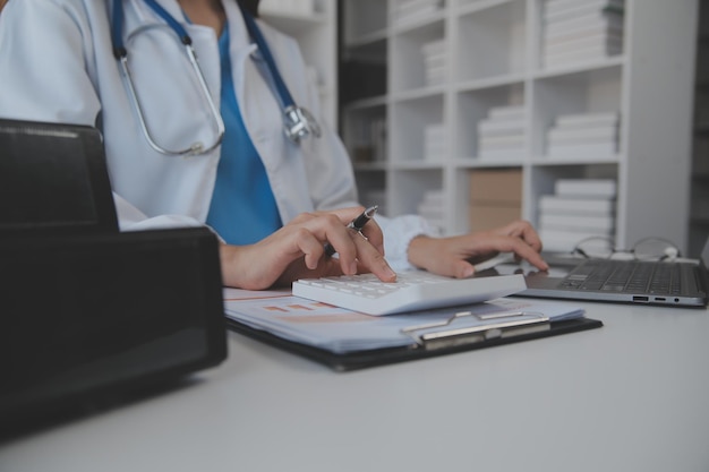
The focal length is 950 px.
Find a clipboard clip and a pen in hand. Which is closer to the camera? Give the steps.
Clipboard clip: pixel (477, 331), depth: about 73.7 cm
Pen in hand: pixel (355, 225), depth: about 91.6 cm
Comparison: 73.7 < 91.6
Closer to the camera: clipboard clip
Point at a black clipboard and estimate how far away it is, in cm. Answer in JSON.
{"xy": [413, 348], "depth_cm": 71.0}
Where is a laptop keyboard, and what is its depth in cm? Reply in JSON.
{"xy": [632, 277], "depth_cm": 105.8}
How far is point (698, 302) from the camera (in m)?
0.921
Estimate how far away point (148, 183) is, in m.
1.147
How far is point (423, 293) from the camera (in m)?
0.732
